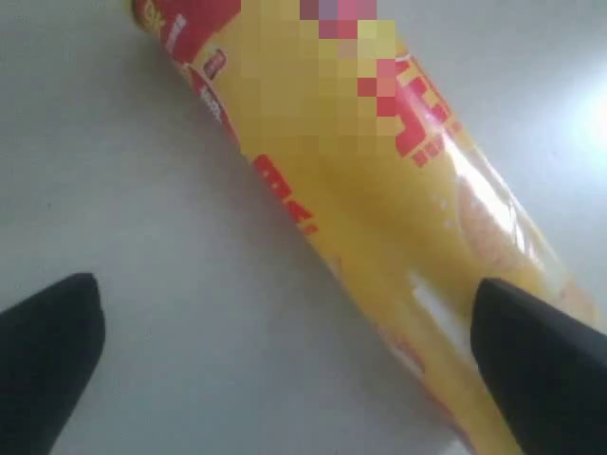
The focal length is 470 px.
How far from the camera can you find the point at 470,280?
13.2 centimetres

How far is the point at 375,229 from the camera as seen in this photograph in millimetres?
135

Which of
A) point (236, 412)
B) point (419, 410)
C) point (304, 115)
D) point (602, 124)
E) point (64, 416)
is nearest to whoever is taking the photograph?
point (64, 416)

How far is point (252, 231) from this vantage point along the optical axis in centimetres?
17.6

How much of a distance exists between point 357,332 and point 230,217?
66 mm

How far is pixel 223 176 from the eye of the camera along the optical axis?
0.582 feet

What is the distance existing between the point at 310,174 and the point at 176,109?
7.0 cm

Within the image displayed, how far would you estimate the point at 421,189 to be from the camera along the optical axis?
5.20 inches

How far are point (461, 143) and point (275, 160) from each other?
0.057 m

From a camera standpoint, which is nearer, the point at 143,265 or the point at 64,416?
the point at 64,416

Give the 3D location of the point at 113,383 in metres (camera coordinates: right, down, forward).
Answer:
(-0.058, 0.055, 0.145)

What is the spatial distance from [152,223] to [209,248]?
0.022 metres

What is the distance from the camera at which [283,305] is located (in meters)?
0.173

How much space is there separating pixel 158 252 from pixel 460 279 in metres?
0.098

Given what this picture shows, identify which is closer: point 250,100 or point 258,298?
point 250,100

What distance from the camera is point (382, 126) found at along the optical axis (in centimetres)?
13.2

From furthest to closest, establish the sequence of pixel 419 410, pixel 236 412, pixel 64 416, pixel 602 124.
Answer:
pixel 602 124
pixel 419 410
pixel 236 412
pixel 64 416

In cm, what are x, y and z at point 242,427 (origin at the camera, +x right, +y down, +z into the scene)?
(-2.0, 7.3, 15.7)

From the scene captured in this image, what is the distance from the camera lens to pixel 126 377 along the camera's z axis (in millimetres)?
147

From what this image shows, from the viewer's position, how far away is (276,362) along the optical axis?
6.57 inches

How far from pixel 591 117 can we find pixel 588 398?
237 mm

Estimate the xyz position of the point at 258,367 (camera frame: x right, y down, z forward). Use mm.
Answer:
(-15, 56, 164)

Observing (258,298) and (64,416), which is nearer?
(64,416)
